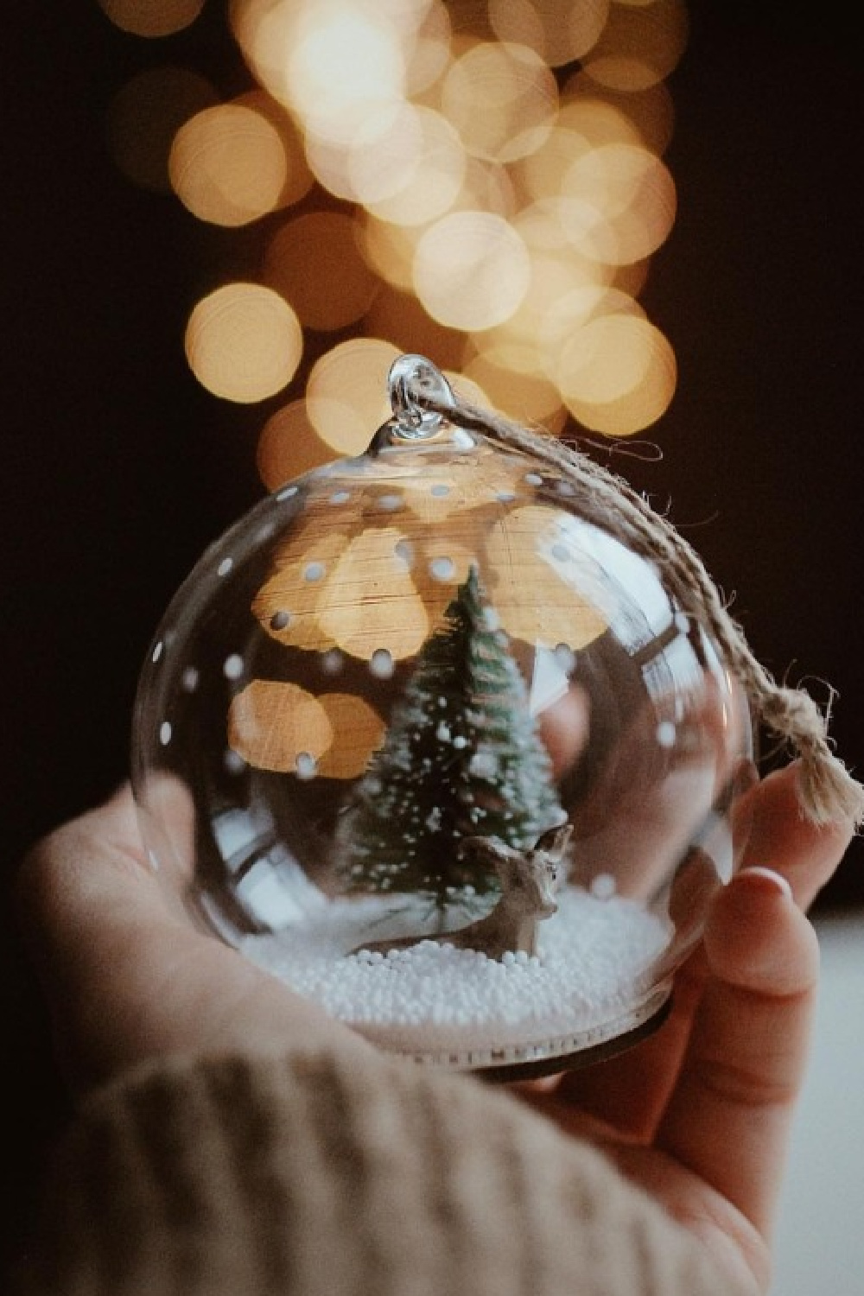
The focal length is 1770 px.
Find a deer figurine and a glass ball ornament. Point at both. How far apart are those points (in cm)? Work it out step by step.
Deer figurine: pixel (514, 901), depth ≈ 22.3 cm
Glass ball ornament: pixel (443, 751), depth ≈ 22.9 cm
Difference across the image ≈ 2.0 cm
Depth difference = 22.9 − 22.3 = 0.6 cm
Distance = √(difference across the image² + depth difference²) = √(2.0² + 0.6²) = 2.1 cm
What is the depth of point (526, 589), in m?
0.22
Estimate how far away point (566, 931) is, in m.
0.23
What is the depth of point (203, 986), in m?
0.22
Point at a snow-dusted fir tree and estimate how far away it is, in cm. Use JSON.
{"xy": [449, 765], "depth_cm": 22.9}
